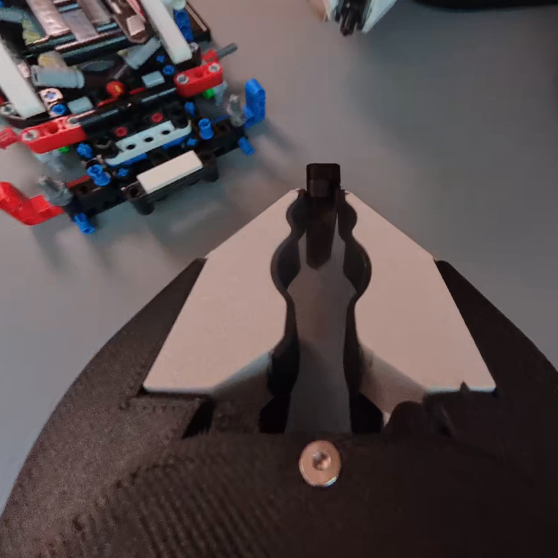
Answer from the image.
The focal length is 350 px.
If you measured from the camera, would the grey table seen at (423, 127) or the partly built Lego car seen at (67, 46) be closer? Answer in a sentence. It's the partly built Lego car.
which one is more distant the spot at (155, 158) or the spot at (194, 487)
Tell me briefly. Farther: the spot at (155, 158)
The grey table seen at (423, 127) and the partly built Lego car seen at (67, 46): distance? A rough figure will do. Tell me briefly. Best guess: 18 cm.
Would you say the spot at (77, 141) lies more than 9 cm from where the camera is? Yes
